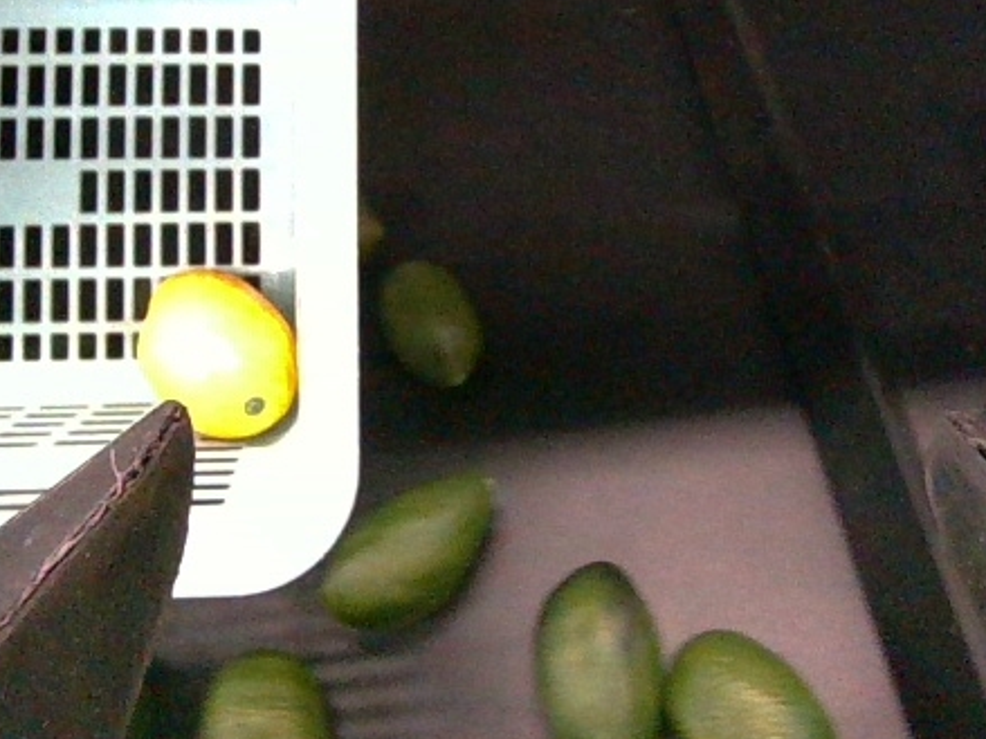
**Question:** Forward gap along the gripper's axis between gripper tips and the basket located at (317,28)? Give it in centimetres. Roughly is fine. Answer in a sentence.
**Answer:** The remaining forward travel before the fingers are even with the basket located at (317,28) is 19 cm.

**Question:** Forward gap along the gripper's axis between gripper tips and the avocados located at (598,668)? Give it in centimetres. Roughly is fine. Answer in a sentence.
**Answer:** The remaining forward travel before the fingers are even with the avocados located at (598,668) is 17 cm.

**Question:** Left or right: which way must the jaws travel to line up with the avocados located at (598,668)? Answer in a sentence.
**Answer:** The lateral correction needed for the avocados located at (598,668) is to the right.

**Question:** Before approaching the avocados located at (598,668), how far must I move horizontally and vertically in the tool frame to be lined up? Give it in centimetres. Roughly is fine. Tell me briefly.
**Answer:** It's 4 cm right and 29 cm down.

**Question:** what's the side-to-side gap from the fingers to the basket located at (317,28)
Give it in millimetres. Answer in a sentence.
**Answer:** With respect to the gripper tips, the lateral displacement of the basket located at (317,28) is 60 mm left.

